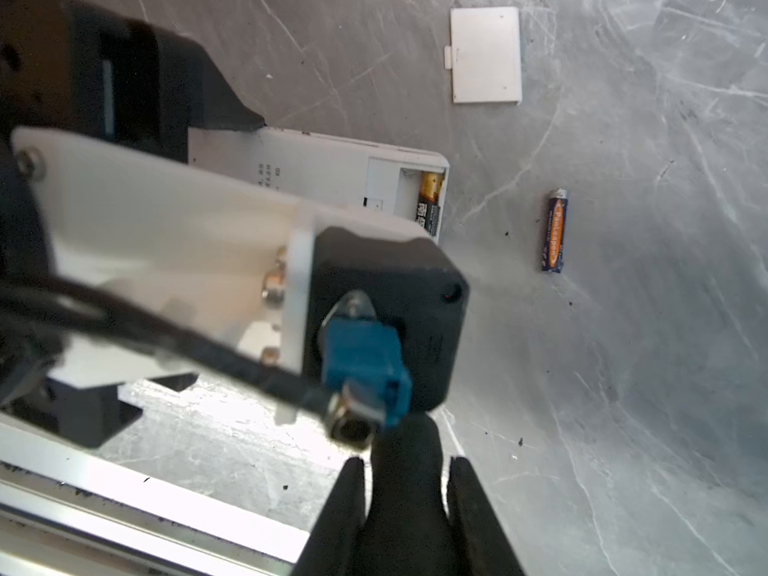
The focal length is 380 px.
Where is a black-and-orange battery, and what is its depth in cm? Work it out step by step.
Location: (559, 197)
Endpoints: (551, 270), (557, 188)
Size in pixels = √((557 − 551)² + (270 − 188)²) = 82 px
True size ≈ 4.2 cm
Depth = focal length × true size / size in pixels = 380 × 4.2 / 82 = 19.5 cm
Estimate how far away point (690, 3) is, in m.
0.226
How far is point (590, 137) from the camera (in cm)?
21.6
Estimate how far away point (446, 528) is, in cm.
7.4
